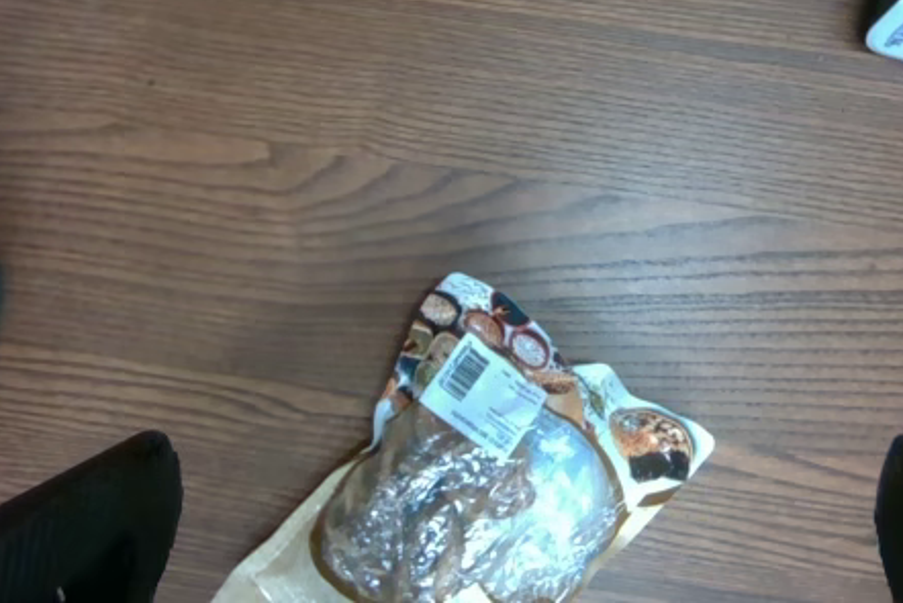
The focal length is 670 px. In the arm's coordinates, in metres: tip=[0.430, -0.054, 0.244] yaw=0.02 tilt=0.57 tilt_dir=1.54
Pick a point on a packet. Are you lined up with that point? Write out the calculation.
Packet: at (519, 469)
Going straight down, the gripper lands at: (502, 360)
Offset right in the image ≈ 0.008 m
Offset up in the image ≈ -0.049 m
Image right, in the arm's axes = (cos(yaw), sin(yaw)) = (cos(0.02), sin(0.02)) = (1.000, 0.020)
Image up, in the arm's axes = (-sin(yaw), cos(yaw)) = (-0.020, 1.000)
Move = offset right × image right + offset up × image up = 0.008 × (1.000, 0.020) + (-0.049) × (-0.020, 1.000) = (0.009, -0.049) m
Goal = tip + move = (0.430, -0.054) + (0.009, -0.049) = (0.439, -0.103) m
Distance to move = √(0.009² + (-0.049)²) = 0.050 m
Lined up (within 0.02 m)? 0.050 ≥ 0.02, so no
